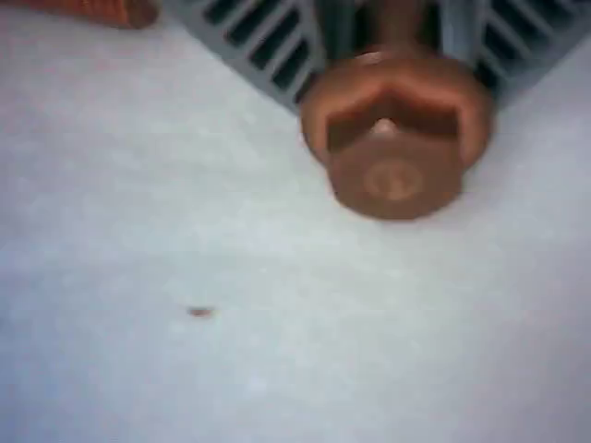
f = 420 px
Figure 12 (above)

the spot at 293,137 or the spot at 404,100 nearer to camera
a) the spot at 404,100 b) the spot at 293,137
a
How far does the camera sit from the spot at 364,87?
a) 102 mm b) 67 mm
b
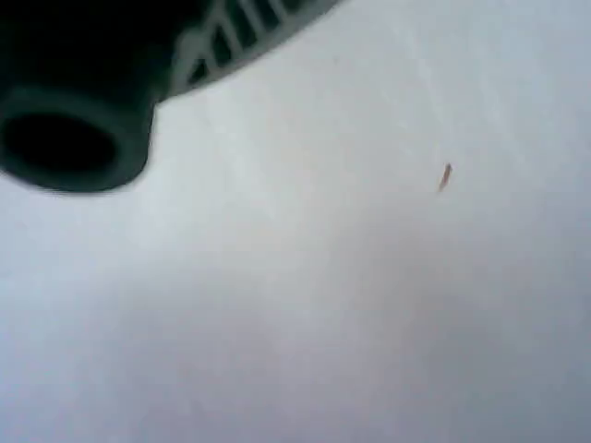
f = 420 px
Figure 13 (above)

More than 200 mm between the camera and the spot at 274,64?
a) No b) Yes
a
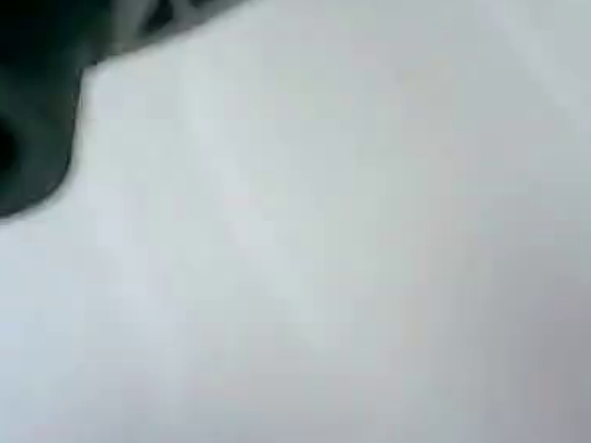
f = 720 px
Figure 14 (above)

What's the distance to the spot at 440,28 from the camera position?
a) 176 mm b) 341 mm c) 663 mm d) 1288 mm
a
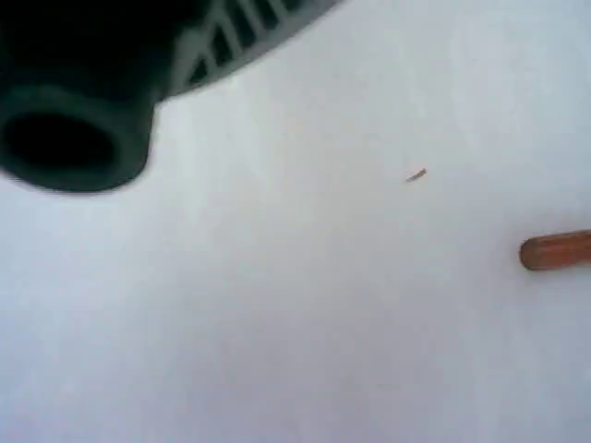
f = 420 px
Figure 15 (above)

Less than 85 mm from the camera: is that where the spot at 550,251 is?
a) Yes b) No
b
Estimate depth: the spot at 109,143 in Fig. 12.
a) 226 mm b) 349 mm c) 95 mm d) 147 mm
c
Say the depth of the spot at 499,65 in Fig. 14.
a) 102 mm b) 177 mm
b
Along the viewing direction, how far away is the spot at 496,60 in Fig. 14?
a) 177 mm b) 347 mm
a
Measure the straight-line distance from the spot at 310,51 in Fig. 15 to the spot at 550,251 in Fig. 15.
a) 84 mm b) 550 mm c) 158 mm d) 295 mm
c
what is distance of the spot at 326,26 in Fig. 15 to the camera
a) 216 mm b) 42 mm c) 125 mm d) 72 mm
a
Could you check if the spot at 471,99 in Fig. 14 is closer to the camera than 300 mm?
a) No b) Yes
b
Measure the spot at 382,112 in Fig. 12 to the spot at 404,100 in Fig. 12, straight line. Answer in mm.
4 mm
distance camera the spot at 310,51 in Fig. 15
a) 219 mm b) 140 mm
a
